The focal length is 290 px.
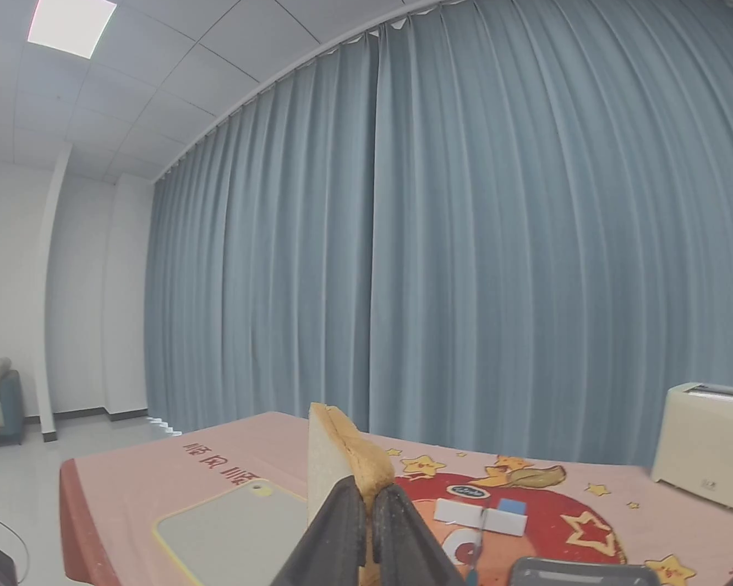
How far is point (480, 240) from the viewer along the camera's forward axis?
102.6 centimetres

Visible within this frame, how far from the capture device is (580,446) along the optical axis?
742 millimetres

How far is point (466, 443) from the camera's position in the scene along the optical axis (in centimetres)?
95.4

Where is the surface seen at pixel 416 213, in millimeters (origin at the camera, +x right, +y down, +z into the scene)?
(205, -329, 1164)

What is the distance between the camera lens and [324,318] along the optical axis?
4.393 ft

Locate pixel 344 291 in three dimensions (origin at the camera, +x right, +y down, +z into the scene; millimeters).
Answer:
(-100, -8, 1315)

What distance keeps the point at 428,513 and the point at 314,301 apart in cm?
120.3

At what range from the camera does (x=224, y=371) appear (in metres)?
1.82

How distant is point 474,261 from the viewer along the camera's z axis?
1017mm

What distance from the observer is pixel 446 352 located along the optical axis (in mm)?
1088

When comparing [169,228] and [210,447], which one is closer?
[210,447]

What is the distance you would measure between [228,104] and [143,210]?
1.84 meters

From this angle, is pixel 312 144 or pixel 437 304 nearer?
pixel 437 304

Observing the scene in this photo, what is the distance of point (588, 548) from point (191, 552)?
17.94 inches

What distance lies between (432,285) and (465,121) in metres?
0.72

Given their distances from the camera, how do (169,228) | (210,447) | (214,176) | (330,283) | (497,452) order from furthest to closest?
(169,228) → (214,176) → (330,283) → (497,452) → (210,447)

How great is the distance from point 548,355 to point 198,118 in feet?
10.20

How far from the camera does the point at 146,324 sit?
2761 millimetres

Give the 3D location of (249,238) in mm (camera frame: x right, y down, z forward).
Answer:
(-752, -364, 1784)

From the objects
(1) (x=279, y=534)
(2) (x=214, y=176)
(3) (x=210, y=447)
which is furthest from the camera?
(2) (x=214, y=176)

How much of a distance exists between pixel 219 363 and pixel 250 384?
38.7cm

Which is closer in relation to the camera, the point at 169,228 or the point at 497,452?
the point at 497,452

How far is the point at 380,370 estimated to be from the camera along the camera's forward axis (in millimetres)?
1156
